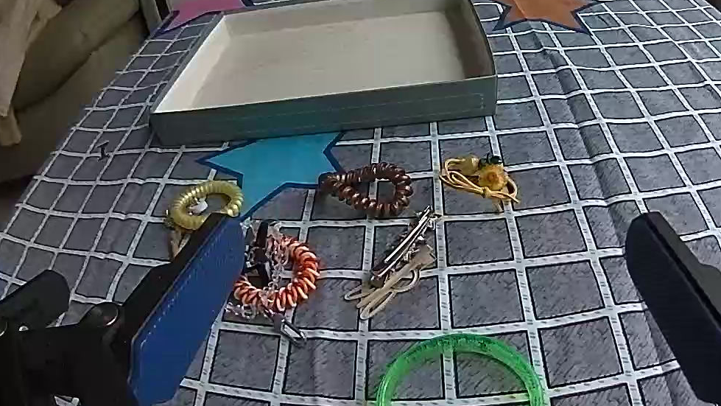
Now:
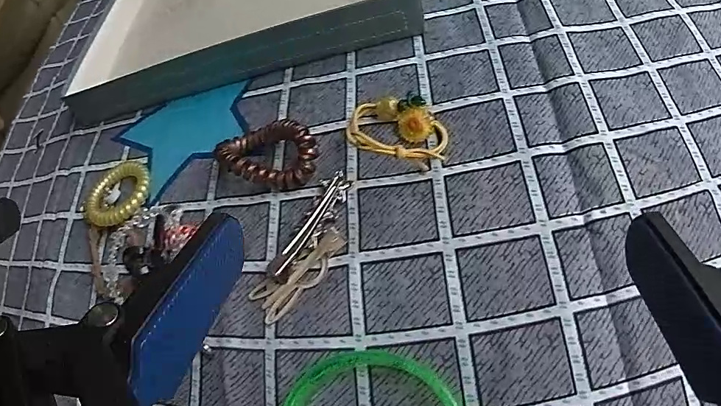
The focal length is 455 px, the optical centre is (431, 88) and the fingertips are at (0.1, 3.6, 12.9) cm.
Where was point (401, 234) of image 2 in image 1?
[482, 255]
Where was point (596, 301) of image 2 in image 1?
[634, 306]
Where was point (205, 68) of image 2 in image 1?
[295, 117]
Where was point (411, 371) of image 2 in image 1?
[492, 355]
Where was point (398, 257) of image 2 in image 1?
[479, 271]
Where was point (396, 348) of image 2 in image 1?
[478, 338]
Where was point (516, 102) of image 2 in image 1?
[569, 168]
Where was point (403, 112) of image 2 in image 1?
[483, 168]
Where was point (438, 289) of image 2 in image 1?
[512, 296]
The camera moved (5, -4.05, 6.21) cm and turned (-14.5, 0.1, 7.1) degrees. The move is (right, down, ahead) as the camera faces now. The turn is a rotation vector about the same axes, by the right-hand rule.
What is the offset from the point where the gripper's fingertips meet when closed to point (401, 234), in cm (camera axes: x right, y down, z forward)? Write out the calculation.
Match in image 1: (482, 255)
Lens distortion: small
Without the rotation = (482, 255) rotated by (14.5, -0.1, -7.1) degrees = (491, 126)
Disparity in y = 126 - 234 = -108 px
Pixels from centre = 126 - 88 = 38 px
Depth = (focal length * move down - pixels from centre * move ahead) / disparity = (455 * (-4.05) - 38 * 6.21) / (-108) = (-1842.75 - 235.98) / (-108) = -2078.73 / (-108) = 19.2 cm
Right of the camera ≈ -1.4 cm
Down from the camera ≈ 6.4 cm
Offset = (right, down, depth) - fingertips = (-1.4, 6.4, 19.2) - (0.1, 3.6, 12.9) = (-1.5, 2.8, 6.3) cm
Would the fingertips close on that exact spot? no
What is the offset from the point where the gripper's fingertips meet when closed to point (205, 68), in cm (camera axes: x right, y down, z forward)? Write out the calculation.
Match in image 1: (295, 117)
Lens distortion: too large to triangulate
Depth by eye ≈ 27.5 cm
Right of the camera ≈ -15.0 cm
Down from the camera ≈ -1.3 cm
Offset = (right, down, depth) - fingertips = (-15.0, -1.3, 27.5) - (0.1, 3.6, 12.9) = (-15.1, -4.9, 14.6) cm
Would the fingertips close on that exact spot? no
